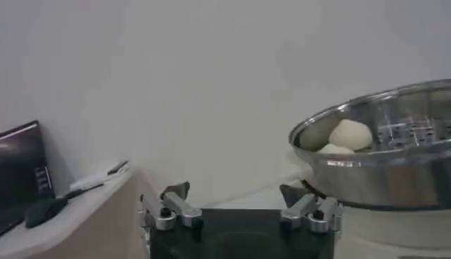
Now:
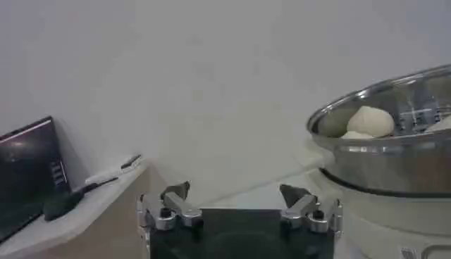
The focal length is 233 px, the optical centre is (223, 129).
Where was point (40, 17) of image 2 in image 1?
[29, 21]
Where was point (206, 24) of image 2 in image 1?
[197, 34]
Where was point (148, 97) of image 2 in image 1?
[137, 104]
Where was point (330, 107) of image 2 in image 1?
[312, 120]
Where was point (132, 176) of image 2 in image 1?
[119, 182]
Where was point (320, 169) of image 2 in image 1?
[301, 181]
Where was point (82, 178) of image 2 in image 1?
[67, 184]
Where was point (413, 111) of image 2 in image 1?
[389, 125]
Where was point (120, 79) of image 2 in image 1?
[109, 85]
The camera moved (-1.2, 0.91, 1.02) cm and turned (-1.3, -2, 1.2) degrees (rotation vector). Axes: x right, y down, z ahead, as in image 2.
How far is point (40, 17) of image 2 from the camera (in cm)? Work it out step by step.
Match in image 1: (29, 21)
Lens distortion: small
Without the rotation = (29, 21) rotated by (1.3, 2, -1.2) degrees = (38, 22)
Parallax in y = 22 - 17 = 5 px, too small to triangulate
Depth by eye: about 68.3 cm
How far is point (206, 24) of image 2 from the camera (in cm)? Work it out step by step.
Match in image 1: (197, 34)
Lens distortion: small
Without the rotation = (197, 34) rotated by (1.3, 2, -1.2) degrees = (203, 29)
Parallax in y = 29 - 24 = 5 px, too small to triangulate
Depth by eye: about 63.9 cm
